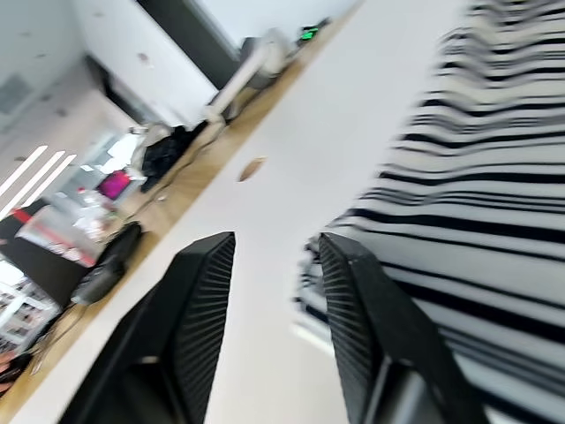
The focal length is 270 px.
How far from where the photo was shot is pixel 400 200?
143 mm

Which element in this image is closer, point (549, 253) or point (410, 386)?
point (410, 386)

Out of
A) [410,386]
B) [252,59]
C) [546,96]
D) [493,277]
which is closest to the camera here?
[410,386]

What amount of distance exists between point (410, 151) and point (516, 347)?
117 millimetres

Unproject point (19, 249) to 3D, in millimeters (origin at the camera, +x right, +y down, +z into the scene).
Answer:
(-572, 50, 575)

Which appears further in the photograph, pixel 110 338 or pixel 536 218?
pixel 536 218

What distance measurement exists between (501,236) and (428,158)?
6.5 centimetres

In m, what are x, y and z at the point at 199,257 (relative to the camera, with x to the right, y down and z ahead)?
(-0.024, 0.009, 0.075)

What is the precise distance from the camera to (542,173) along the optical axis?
4.25 inches

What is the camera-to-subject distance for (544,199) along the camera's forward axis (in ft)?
0.333

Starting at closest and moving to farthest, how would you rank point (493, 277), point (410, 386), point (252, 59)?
point (410, 386) < point (493, 277) < point (252, 59)

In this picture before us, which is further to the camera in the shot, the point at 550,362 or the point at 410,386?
the point at 550,362

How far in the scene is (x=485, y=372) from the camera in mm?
81

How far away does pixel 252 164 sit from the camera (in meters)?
0.362

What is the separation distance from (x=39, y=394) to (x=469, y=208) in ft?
1.756

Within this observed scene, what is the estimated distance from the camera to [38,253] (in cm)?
60.9

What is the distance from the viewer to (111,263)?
0.446 meters

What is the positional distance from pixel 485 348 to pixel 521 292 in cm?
2.2

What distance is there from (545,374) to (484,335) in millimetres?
17

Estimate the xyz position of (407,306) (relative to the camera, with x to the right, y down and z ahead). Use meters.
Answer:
(0.028, 0.018, 0.061)

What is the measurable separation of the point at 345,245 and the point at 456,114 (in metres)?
0.135

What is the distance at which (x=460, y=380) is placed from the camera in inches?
1.85

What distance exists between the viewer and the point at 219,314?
3.21 inches
